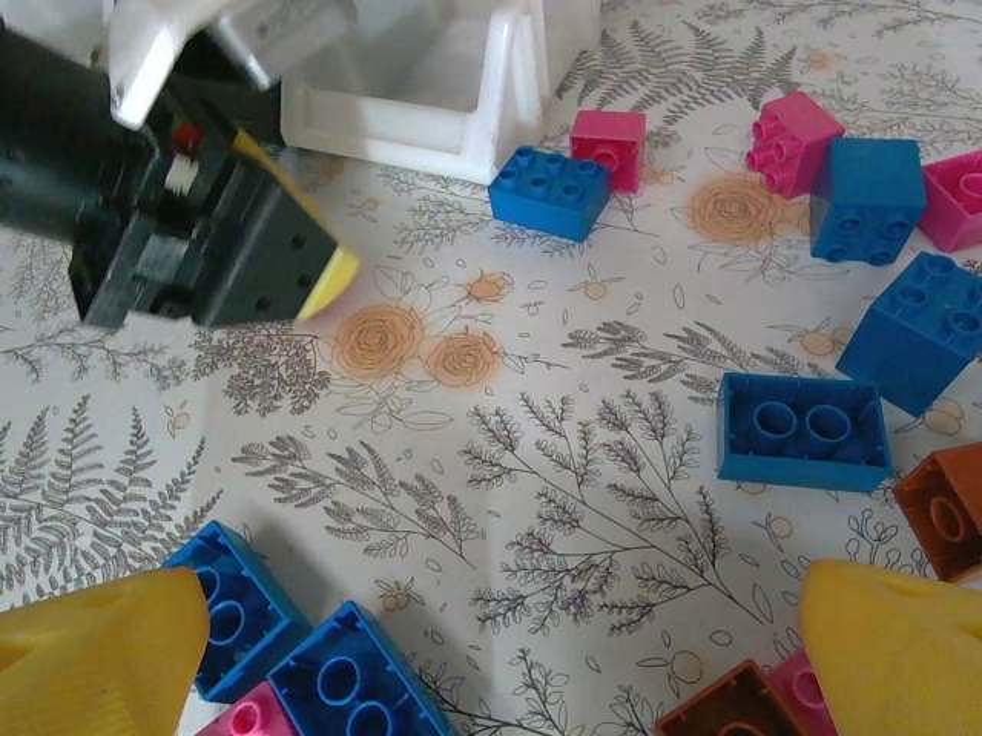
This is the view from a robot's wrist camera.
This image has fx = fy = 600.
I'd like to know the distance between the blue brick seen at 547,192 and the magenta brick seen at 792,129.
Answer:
~10.6 centimeters
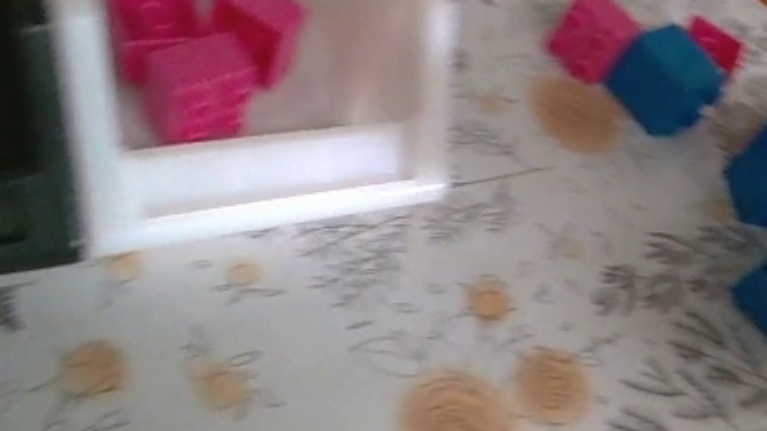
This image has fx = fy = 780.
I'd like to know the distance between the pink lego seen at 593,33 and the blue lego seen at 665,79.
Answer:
~3.9 centimeters
